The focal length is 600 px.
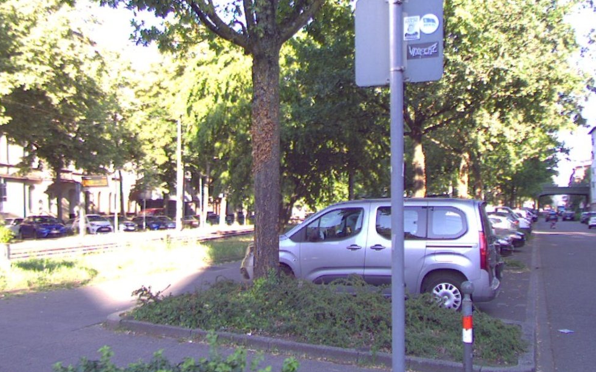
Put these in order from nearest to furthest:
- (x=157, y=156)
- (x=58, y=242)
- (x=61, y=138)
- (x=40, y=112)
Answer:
1. (x=58, y=242)
2. (x=40, y=112)
3. (x=61, y=138)
4. (x=157, y=156)

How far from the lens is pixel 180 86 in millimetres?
27556

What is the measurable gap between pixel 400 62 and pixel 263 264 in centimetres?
548

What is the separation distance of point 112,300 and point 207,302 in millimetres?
2843

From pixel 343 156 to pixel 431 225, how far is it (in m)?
17.4

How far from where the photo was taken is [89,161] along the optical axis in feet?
119

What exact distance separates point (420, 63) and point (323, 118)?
2038 cm

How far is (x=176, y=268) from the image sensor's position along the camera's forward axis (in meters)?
14.6

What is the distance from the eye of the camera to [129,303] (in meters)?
9.24

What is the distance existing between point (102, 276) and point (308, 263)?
4759 millimetres

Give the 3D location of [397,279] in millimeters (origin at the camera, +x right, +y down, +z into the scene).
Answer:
(1531, 1400, 9442)

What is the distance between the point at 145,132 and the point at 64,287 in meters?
34.5

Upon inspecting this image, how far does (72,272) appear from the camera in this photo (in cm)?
1176

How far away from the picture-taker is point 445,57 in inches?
114

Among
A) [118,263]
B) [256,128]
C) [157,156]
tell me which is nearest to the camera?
[256,128]

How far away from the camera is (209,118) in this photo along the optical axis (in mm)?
23673

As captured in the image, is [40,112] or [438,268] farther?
[40,112]

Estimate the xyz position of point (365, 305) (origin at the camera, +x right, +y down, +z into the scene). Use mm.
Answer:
(800, 1401, 7337)

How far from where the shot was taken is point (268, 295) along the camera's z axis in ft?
25.7

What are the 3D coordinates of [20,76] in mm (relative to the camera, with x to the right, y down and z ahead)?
(-11120, -4217, 23519)

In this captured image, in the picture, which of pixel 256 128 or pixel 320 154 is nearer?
pixel 256 128

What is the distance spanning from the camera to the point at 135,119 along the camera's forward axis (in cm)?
4409

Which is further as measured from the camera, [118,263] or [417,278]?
[118,263]
